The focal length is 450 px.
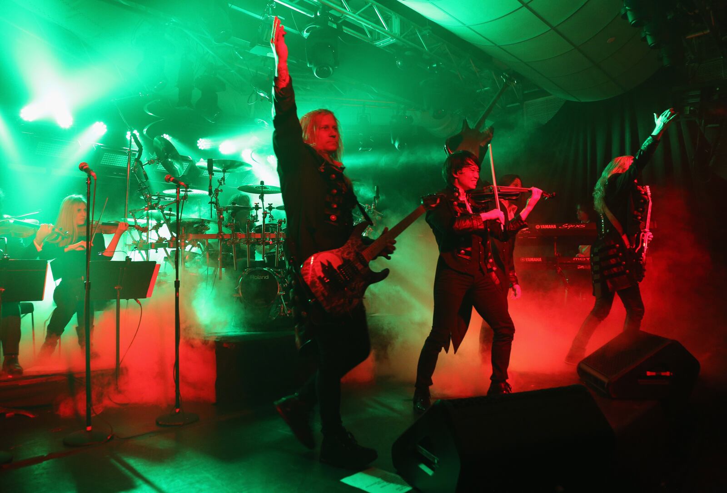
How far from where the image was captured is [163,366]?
168 inches

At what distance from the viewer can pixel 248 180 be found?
12.5 m

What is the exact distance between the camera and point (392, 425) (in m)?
3.05

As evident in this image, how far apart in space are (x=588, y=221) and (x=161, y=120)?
868 cm

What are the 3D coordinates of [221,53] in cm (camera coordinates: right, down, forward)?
(-247, -335, 773)

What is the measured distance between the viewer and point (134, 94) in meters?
9.20

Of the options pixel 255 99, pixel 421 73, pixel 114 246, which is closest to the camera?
pixel 114 246

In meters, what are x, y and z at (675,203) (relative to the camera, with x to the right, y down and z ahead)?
(4.17, -0.57, 5.95)

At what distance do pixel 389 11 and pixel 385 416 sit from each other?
5081 millimetres

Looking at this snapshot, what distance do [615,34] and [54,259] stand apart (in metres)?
6.58

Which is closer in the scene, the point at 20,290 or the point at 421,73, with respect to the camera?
the point at 20,290

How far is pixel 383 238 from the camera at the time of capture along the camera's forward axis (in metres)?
2.48

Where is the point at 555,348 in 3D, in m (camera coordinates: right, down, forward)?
(2.38, 1.27, 5.53)

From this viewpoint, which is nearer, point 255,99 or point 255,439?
point 255,439

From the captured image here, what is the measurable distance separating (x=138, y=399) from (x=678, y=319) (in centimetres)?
646

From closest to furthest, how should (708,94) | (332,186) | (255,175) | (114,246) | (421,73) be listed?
(332,186) < (114,246) < (708,94) < (421,73) < (255,175)

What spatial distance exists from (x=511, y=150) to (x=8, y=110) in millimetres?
9232

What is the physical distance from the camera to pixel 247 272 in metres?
6.40

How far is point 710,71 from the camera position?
19.9 feet

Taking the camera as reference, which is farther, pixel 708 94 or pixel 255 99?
pixel 255 99

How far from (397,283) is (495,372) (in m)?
4.55

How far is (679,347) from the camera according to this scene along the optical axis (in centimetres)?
317

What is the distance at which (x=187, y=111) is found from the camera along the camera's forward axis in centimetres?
996
